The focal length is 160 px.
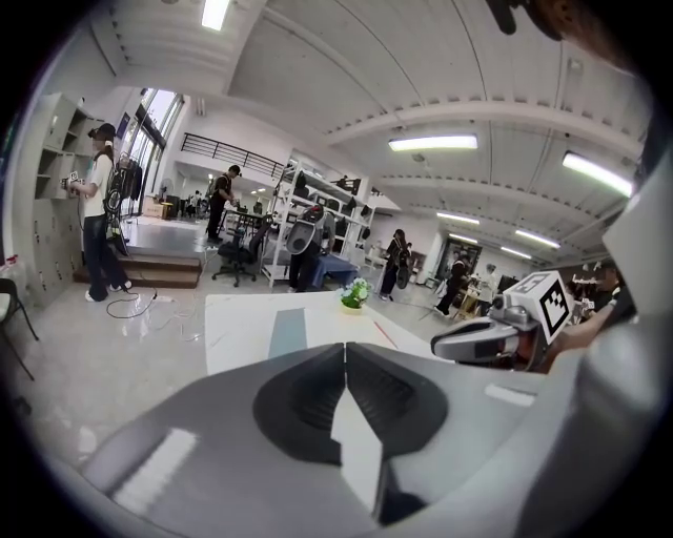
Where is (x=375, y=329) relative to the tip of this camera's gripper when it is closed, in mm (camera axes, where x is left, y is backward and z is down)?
(-100, -339, 133)

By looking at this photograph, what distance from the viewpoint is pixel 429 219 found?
16.388ft

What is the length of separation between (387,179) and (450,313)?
3863 millimetres

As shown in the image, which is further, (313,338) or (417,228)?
(417,228)

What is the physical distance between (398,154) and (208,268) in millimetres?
3969

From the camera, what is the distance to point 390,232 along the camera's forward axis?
5.450 m

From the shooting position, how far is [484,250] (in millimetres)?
4716

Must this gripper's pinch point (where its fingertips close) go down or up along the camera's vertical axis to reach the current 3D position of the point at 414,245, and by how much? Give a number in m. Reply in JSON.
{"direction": "up", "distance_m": 0.820}

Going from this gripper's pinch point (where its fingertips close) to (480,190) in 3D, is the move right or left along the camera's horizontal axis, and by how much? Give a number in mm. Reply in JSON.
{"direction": "right", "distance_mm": 2761}

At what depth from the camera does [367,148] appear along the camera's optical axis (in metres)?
2.725

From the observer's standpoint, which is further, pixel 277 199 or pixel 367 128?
pixel 277 199

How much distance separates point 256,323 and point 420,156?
2735 millimetres

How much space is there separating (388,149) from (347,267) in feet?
7.825

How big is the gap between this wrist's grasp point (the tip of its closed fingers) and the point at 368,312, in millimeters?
667

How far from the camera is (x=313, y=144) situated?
2596mm

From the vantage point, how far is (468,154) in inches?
69.76

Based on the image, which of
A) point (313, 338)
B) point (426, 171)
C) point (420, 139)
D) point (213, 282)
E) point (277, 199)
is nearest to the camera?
point (313, 338)

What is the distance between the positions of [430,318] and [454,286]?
0.981 metres

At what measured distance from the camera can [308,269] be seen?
6.823 feet

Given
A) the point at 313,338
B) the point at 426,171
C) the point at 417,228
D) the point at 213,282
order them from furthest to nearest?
the point at 417,228, the point at 426,171, the point at 213,282, the point at 313,338

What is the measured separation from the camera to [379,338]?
399 millimetres

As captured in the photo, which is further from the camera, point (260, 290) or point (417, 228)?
point (417, 228)

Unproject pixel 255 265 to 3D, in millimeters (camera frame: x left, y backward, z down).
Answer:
(1521, -2652, -34)

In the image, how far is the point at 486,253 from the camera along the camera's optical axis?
4653 mm

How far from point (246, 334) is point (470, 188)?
397.3 cm

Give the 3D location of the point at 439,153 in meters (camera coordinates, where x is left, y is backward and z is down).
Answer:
(-1.696, -2.104, -1.942)

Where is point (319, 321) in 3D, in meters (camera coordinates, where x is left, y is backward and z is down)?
(0.055, -0.412, 0.145)
